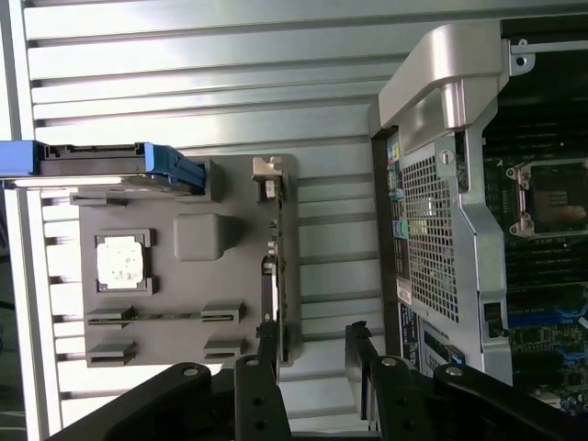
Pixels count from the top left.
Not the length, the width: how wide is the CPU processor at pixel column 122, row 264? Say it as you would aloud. Five centimetres.
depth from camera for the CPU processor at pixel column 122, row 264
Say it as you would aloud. Thirty-four centimetres.
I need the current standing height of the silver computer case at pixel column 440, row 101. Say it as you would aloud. Seventeen centimetres.
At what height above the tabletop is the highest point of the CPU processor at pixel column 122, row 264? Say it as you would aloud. Two centimetres.
